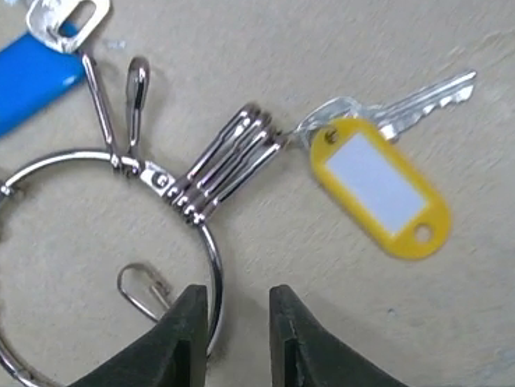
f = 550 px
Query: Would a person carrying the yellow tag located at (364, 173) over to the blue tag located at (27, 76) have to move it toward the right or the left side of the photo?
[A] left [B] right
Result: [A]
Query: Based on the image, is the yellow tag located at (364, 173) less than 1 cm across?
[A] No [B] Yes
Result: [A]
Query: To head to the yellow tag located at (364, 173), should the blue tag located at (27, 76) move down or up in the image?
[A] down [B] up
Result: [A]
